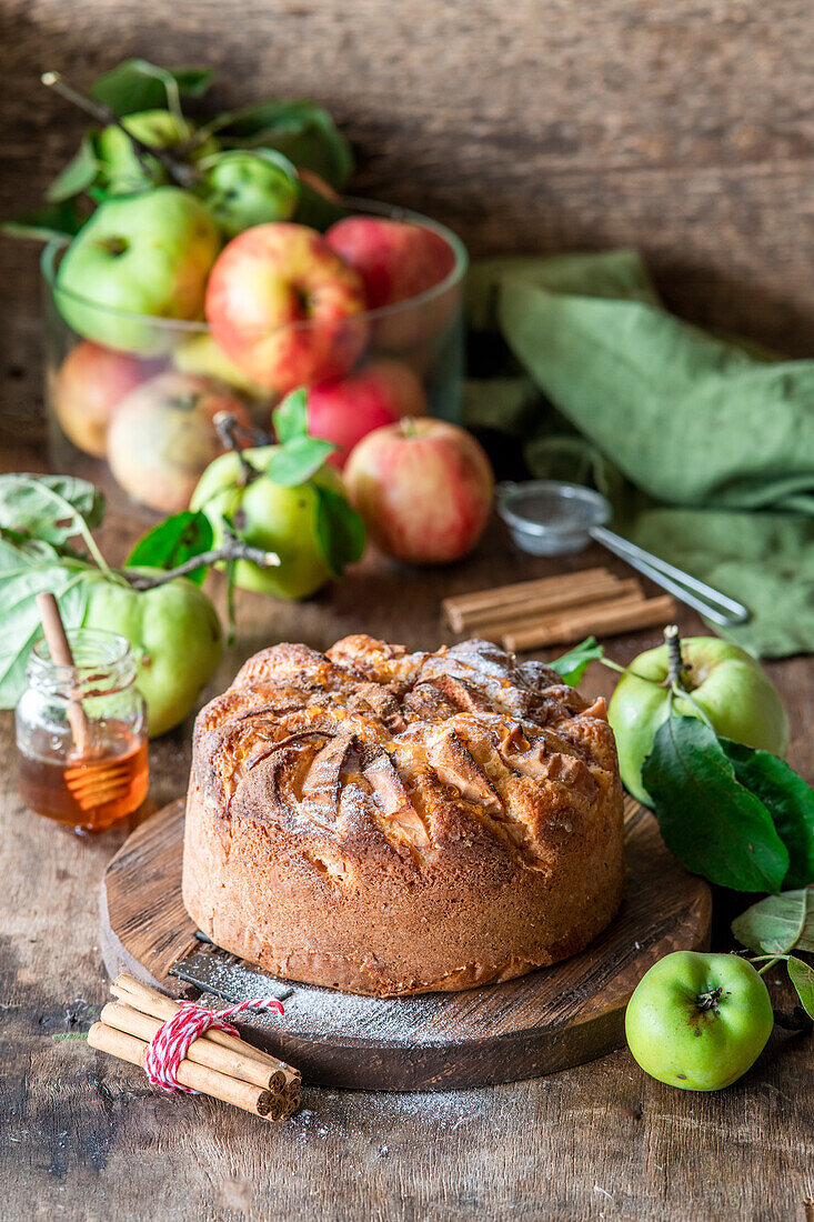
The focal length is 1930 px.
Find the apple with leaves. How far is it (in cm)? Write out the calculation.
Pixel: (282, 509)
Edge pixels: (227, 420), (314, 591)
Span in pixels = √((314 - 227)² + (591 - 420)²) = 192 px
Real span ≈ 9.7 cm
Distance = focal length · real span / span in pixels = 1930 · 9.7 / 192 = 97.5 cm
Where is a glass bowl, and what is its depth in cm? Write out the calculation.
Pixel: (192, 379)
Edge pixels: (49, 416), (460, 328)
Span in pixels = √((460 - 49)² + (416 - 328)²) = 420 px
Real span ≈ 22.5 cm
Distance = focal length · real span / span in pixels = 1930 · 22.5 / 420 = 103.4 cm
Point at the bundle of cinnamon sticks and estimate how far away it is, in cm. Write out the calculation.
Pixel: (556, 610)
Edge pixels: (446, 618), (673, 602)
Span in pixels = √((673 - 446)² + (618 - 602)²) = 228 px
Real span ≈ 11.7 cm
Distance = focal length · real span / span in pixels = 1930 · 11.7 / 228 = 99.0 cm
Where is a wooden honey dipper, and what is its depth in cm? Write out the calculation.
Pixel: (88, 771)
Edge pixels: (44, 593), (103, 803)
Span in pixels = √((103 - 44)² + (803 - 593)²) = 218 px
Real span ≈ 9.4 cm
Distance = focal length · real span / span in pixels = 1930 · 9.4 / 218 = 83.2 cm
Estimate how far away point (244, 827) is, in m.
0.728
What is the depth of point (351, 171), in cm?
115.0
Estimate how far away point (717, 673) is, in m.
0.825
